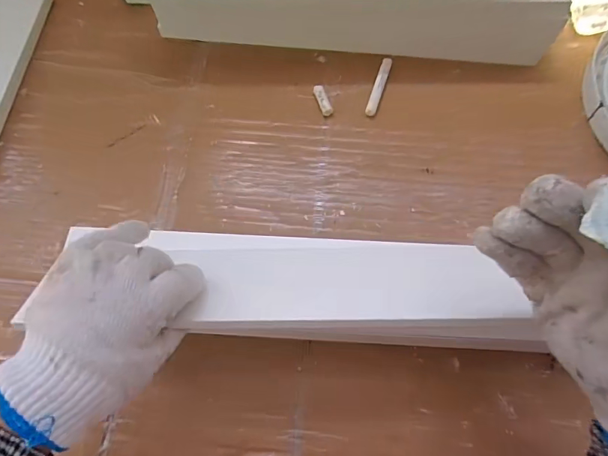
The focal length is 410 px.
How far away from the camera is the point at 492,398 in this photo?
392mm

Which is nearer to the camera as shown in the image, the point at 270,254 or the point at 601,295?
the point at 601,295

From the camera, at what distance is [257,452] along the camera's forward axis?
0.38 m

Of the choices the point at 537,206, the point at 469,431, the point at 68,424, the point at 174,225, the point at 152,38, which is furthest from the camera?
the point at 152,38

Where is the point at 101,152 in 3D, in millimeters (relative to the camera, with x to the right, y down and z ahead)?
(-250, -93, 501)

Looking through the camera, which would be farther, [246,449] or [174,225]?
[174,225]

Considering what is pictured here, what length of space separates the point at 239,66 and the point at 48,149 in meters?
0.26

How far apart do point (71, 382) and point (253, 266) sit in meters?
0.15

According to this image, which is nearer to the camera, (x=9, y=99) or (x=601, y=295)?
(x=601, y=295)

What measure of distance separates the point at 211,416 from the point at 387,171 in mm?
324

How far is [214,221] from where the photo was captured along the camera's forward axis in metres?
0.46

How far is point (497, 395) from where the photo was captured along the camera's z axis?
393 mm

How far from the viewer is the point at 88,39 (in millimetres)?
580

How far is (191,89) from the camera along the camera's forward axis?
0.54 metres

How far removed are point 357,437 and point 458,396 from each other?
0.10 metres

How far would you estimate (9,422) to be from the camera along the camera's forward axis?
0.24 meters

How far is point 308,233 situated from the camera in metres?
0.46

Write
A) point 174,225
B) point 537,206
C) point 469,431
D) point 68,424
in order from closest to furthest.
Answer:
point 537,206, point 68,424, point 469,431, point 174,225

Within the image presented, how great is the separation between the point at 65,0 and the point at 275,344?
0.60m

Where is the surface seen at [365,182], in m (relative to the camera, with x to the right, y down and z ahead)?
(0.073, -0.054, 0.481)

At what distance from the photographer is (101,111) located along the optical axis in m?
0.53

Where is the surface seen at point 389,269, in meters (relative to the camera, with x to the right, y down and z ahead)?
(0.073, 0.035, 0.348)

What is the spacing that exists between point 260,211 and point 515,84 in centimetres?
37.6
